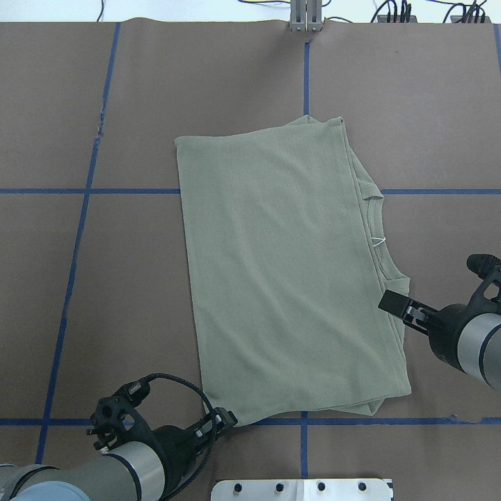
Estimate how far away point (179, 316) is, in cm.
81.6
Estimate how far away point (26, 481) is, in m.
0.469
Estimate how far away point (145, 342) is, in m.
0.798
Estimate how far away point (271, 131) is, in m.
0.924
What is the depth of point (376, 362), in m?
0.776
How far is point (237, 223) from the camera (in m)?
0.859
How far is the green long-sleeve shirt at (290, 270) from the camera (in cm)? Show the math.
Physical span ~ 34.1 cm
Opposite edges: (191, 281), (388, 259)
Span in the image = sqrt((388 - 191)**2 + (281 - 259)**2) = 198 px
Focal length ~ 490 px
Distance from the camera = focal length * physical span / span in the image = 490 * 34.1 / 198 = 84.4 cm
